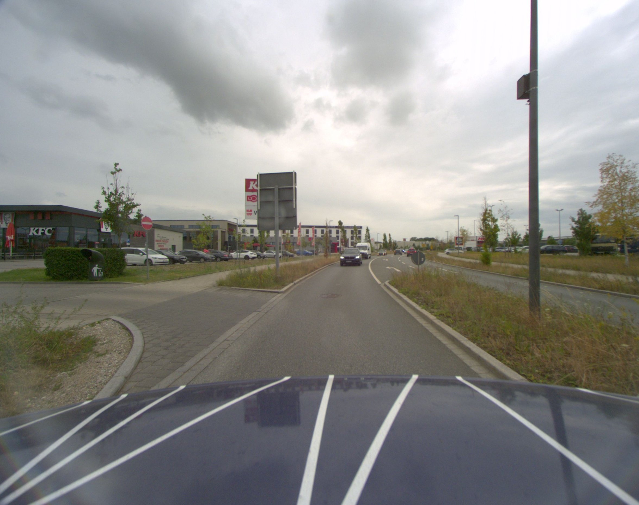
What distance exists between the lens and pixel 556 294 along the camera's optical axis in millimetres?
8508

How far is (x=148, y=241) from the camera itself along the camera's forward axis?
46.0 metres

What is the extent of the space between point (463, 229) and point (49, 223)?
62.6 m

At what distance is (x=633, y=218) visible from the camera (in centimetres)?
1364

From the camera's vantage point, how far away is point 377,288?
990cm

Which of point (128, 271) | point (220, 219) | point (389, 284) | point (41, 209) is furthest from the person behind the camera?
point (220, 219)

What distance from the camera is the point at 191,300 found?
325 inches

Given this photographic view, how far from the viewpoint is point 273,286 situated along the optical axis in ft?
34.4

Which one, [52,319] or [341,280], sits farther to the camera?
[341,280]

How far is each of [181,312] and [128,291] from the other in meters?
4.62

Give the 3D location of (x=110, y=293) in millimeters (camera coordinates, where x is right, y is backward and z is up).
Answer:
(-7300, -9149, -1453)

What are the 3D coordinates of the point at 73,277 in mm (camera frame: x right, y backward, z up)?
(-10534, -11293, -1066)

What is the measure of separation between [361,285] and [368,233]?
51778mm

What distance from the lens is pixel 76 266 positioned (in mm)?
11356

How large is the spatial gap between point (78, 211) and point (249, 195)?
114ft

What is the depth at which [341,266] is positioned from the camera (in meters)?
23.2

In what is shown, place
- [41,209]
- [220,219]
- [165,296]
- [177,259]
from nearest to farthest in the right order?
[165,296], [177,259], [41,209], [220,219]

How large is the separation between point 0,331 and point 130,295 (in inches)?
216

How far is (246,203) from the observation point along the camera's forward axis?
6431 cm

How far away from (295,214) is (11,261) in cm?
3158

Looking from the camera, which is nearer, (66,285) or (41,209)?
(66,285)

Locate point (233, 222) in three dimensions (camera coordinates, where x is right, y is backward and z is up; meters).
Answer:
(-24.77, -73.75, 8.88)

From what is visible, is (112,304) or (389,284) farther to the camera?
(389,284)
